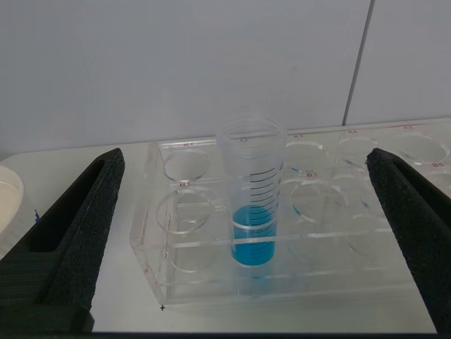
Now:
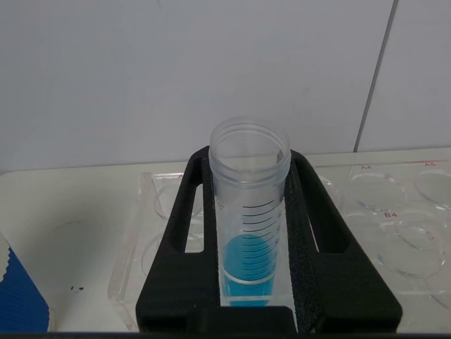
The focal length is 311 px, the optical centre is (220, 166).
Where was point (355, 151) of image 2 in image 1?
[342, 122]
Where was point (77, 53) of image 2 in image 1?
[83, 34]
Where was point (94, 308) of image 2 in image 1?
[112, 267]
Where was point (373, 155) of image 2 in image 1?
[359, 125]
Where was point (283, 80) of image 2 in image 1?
[275, 56]
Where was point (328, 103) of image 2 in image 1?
[317, 76]
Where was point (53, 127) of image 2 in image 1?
[60, 107]
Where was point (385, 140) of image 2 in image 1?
[370, 110]
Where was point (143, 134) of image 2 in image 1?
[145, 112]
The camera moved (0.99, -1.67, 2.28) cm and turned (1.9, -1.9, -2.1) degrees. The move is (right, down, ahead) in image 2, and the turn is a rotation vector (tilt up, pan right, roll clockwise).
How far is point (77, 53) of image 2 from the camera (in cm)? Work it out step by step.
Same point in image 1: (83, 34)
Lens distortion: small
With the camera's turn undone = (83, 34) rotated by (-1.9, 1.9, 2.1) degrees = (101, 43)
Disparity in x = 101 − 77 = 24 px
Pixels from centre = 101 − 220 = -119 px
Depth = (focal length × move right − pixels from centre × move ahead) ÷ disparity = (311 × 0.99 − (-119) × 2.28) ÷ 24 = (307.89 − (-271.32)) ÷ 24 = 579.21 ÷ 24 = 24.1 cm
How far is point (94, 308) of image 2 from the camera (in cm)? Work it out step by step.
Same point in image 1: (112, 267)
Lens distortion: small
With the camera's turn undone = (112, 267) rotated by (-1.9, 1.9, 2.1) degrees = (119, 273)
Disparity in y = 273 − 308 = -35 px
Pixels from centre = 273 − 166 = 107 px
Depth = (focal length × move down − pixels from centre × move ahead) ÷ disparity = (311 × (-1.67) − 107 × 2.28) ÷ (-35) = (-519.37 − 243.96) ÷ (-35) = -763.33 ÷ (-35) = 21.8 cm
